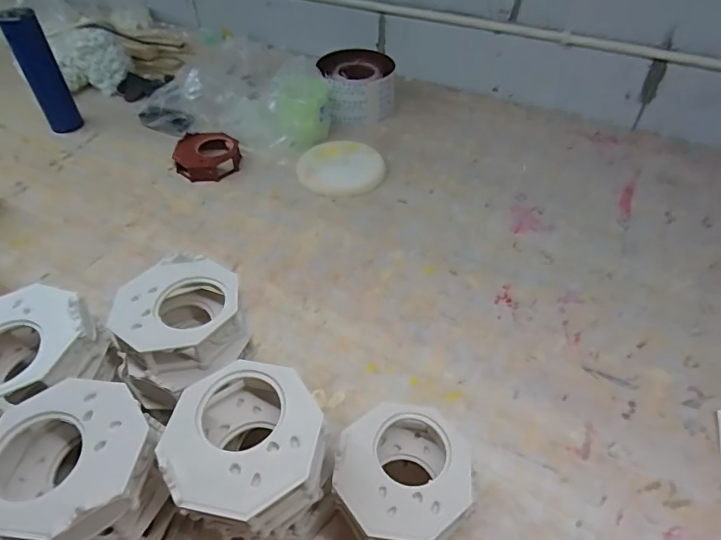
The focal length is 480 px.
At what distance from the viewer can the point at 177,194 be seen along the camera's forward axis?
0.87 meters

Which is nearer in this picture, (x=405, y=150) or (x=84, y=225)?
(x=84, y=225)

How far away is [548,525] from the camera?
48.6 cm

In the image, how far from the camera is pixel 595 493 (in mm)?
512

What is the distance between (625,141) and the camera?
1029 millimetres

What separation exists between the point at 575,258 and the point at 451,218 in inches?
8.28

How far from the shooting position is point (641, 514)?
498mm

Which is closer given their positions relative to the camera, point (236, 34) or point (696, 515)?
point (696, 515)

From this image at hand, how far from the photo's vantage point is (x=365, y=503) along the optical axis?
399 millimetres

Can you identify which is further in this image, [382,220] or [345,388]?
[382,220]

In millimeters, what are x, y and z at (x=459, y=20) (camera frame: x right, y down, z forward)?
(225, -568, 1090)

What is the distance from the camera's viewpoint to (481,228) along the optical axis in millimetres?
814

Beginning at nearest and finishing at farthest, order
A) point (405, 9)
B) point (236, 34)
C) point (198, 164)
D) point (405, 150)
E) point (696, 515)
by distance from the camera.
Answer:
point (696, 515), point (198, 164), point (405, 150), point (405, 9), point (236, 34)

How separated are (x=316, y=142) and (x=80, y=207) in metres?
0.45

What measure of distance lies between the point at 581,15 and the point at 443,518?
992 millimetres

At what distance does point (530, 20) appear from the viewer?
3.319 ft

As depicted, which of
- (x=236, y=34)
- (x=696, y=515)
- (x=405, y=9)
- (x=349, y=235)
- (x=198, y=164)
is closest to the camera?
(x=696, y=515)

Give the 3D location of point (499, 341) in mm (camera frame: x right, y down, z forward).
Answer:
(188, 97, 644)

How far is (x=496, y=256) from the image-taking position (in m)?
0.76

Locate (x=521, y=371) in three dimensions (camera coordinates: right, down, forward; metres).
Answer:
(0.206, 0.130, 0.613)

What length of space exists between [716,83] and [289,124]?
83.7cm

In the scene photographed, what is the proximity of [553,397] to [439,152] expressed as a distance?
0.55m

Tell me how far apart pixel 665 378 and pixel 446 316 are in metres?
0.28
